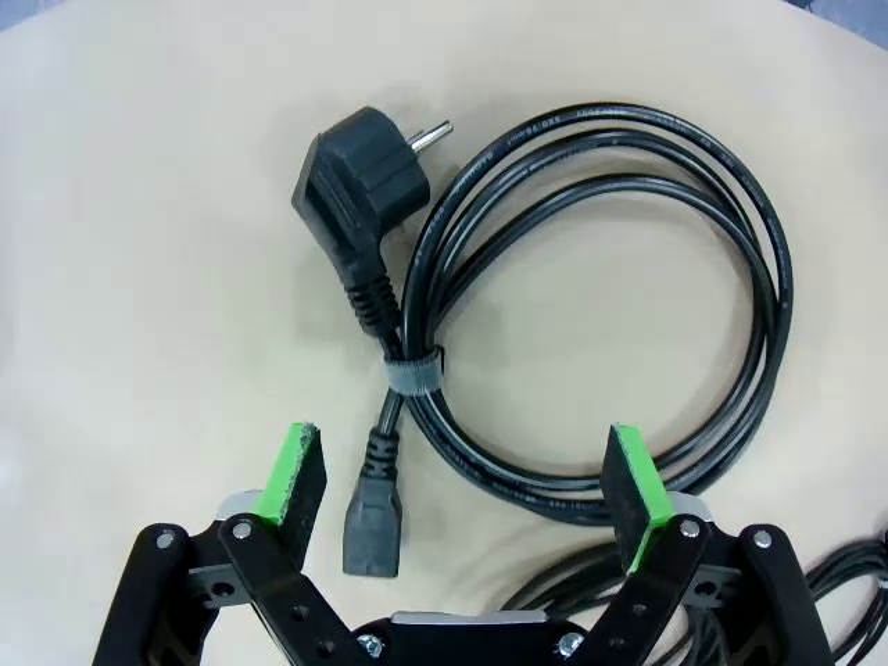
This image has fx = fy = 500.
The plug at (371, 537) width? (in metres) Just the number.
0.019
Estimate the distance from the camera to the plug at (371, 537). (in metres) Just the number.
0.184
